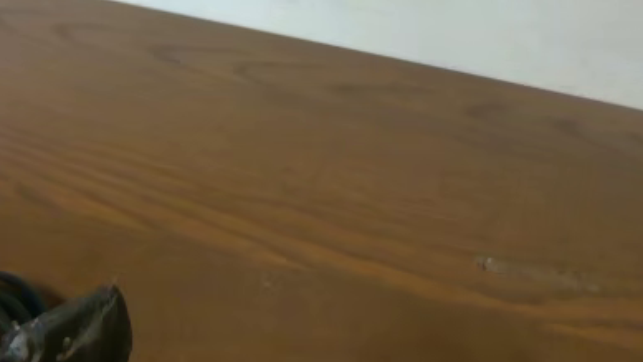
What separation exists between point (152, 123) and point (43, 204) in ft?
0.364

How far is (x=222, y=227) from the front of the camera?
0.355 m

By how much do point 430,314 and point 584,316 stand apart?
0.308ft

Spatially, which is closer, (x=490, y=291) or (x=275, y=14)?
(x=490, y=291)

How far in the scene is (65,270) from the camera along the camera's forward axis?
321 millimetres

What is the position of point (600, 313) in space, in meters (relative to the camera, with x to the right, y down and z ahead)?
(0.168, 0.080, 0.309)

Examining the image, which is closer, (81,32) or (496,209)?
(496,209)

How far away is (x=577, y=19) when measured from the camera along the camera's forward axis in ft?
1.726

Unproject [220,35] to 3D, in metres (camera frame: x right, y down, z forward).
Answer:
(-0.109, -0.160, 0.596)

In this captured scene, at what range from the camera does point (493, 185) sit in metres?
0.404

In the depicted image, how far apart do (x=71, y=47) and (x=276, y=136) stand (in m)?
0.249

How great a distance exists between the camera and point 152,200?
37.0 centimetres

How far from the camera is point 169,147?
0.420 m

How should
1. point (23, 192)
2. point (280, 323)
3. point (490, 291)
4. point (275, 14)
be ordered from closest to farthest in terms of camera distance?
point (280, 323) < point (490, 291) < point (23, 192) < point (275, 14)

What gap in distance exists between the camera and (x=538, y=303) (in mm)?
314

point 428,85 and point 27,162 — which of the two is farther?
point 428,85

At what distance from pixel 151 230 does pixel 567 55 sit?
0.455 meters

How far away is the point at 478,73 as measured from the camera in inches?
23.21

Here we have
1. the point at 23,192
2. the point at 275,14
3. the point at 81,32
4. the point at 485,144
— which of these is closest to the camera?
the point at 23,192

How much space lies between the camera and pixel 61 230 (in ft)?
1.133

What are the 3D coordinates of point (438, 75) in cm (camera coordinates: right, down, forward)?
(12.6, -11.3, 55.6)

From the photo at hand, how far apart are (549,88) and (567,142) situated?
0.137m

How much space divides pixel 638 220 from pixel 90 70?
0.485 metres
